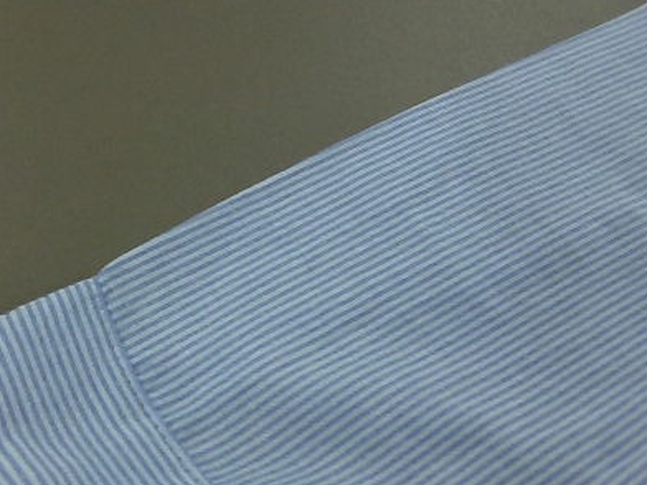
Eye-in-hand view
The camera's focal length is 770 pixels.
**If you measured from the camera, would the spot at pixel x=73, y=380 or the spot at pixel x=94, y=10 be closer?**
The spot at pixel x=73, y=380

**Please identify which of the spot at pixel x=314, y=10 and the spot at pixel x=342, y=355 is nearest the camera.**
The spot at pixel x=342, y=355

**From the camera's point of view, is the spot at pixel x=60, y=449 or the spot at pixel x=444, y=177 farther away?**
The spot at pixel x=444, y=177

**Tell me the distance from the camera to the spot at pixel x=535, y=371. I need it in cm.**
21.1 centimetres

